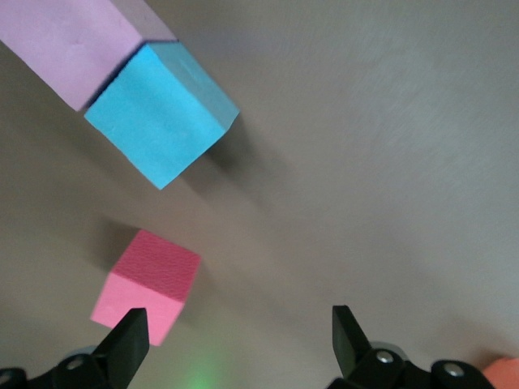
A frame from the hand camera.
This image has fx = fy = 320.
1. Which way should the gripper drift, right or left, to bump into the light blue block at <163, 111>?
Left
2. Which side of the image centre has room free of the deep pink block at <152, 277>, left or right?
Right
